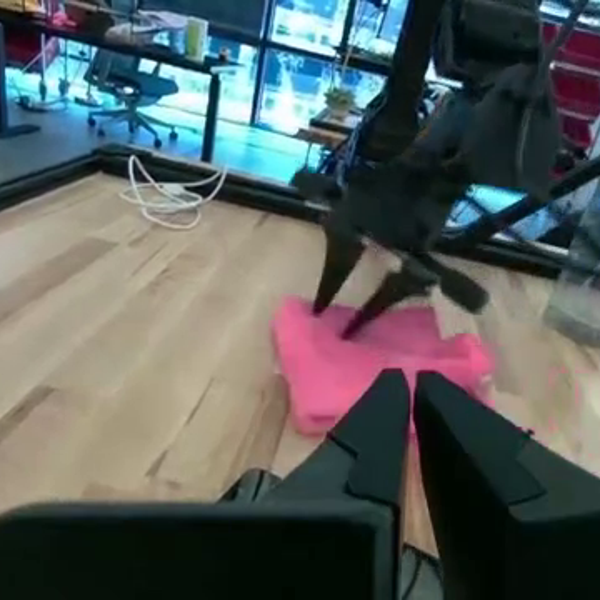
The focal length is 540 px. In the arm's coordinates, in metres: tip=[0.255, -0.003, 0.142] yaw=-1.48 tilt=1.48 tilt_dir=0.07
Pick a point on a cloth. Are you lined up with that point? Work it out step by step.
Cloth: at (370, 357)
Where the gripper would land if it went straight down: below the image
Offset right in the image ≈ 0.028 m
Offset up in the image ≈ 0.287 m
Image right, in the arm's axes = (cos(yaw), sin(yaw)) = (cos(-1.48), sin(-1.48)) = (0.091, -0.996)
Image up, in the arm's axes = (-sin(yaw), cos(yaw)) = (0.996, 0.091)
Move = offset right × image right + offset up × image up = 0.028 × (0.091, -0.996) + 0.287 × (0.996, 0.091) = (0.288, -0.002) m
Target = tip + move = (0.255, -0.003) + (0.288, -0.002) = (0.543, -0.005) m
Distance to move = √(0.288² + (-0.002)²) = 0.288 m
Lined up (within 0.02 m)? 0.288 ≥ 0.02, so no
